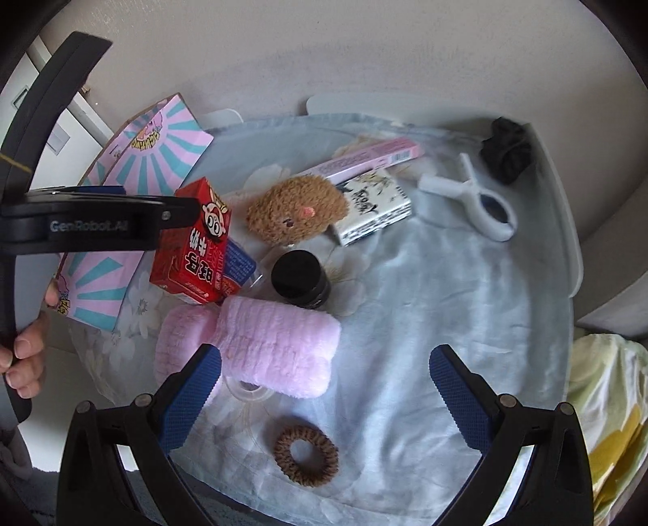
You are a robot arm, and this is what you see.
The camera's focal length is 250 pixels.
Please report the distance between the lens and the carton at (194,247).
a: 22.9 centimeters b: 35.9 centimeters c: 14.6 centimeters d: 9.3 centimeters
-> c: 14.6 centimeters
At what distance from the camera does the white printed box at (374,211) appear?
a: 17.8 centimeters b: 10.2 centimeters
-> a: 17.8 centimeters
Measure the straight-line distance from the black jar at (299,278) to the white printed box at (374,211).
a: 12.3 centimeters b: 7.5 centimeters
-> b: 7.5 centimeters
What's the depth of pixel (239,269) in this frame?
a: 32.1 centimeters b: 57.7 centimeters c: 17.9 centimeters
-> c: 17.9 centimeters
Is the long pink box at (364,160) in front of the brown plush at (295,211), as seen from the camera?
a: No b: Yes
-> a: No
How far would I have to move to get from the black scrunchie at (506,149) to the floral cloth at (445,304) in a straight line?
a: 15.6 centimeters b: 9.3 centimeters
-> a: 15.6 centimeters
